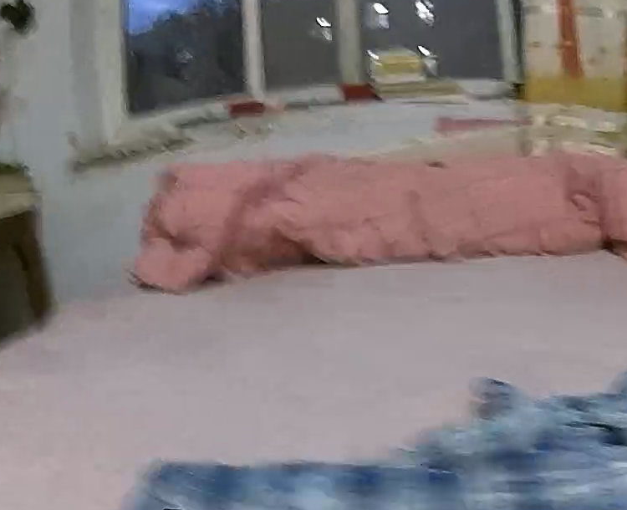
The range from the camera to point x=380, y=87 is 51 in.
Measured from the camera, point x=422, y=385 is 18 in away.
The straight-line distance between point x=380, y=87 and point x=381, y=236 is 21 in.
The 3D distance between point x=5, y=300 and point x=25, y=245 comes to 7 in.
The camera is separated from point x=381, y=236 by 38 in.
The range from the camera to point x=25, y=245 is 54 in.
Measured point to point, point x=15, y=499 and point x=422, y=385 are 15 in apart.
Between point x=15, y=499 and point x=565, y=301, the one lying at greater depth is point x=565, y=301.
